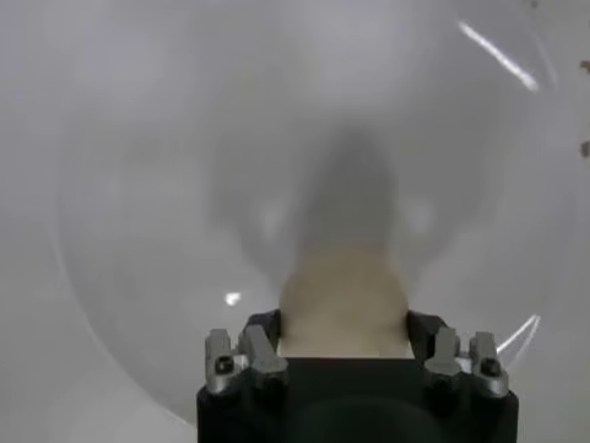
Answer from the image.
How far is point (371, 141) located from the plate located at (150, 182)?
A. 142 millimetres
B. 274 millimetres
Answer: A
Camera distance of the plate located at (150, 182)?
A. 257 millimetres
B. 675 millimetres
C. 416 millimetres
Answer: A
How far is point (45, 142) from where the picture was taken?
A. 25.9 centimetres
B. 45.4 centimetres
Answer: A
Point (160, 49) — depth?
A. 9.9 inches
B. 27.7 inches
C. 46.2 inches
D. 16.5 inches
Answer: A
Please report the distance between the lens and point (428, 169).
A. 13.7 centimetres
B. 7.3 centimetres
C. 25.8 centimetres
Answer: C
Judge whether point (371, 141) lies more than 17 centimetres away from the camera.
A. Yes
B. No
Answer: A
